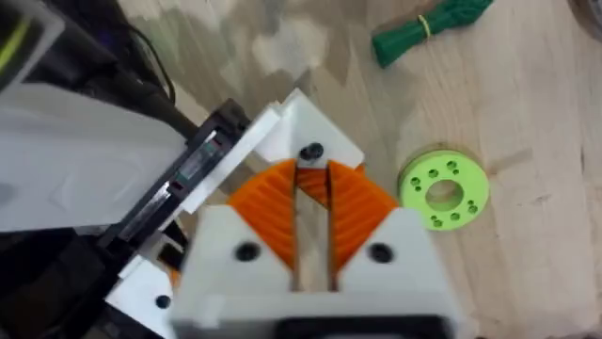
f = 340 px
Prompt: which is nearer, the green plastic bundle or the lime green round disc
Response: green plastic bundle

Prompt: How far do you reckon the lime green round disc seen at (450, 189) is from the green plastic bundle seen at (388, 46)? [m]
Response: 0.170

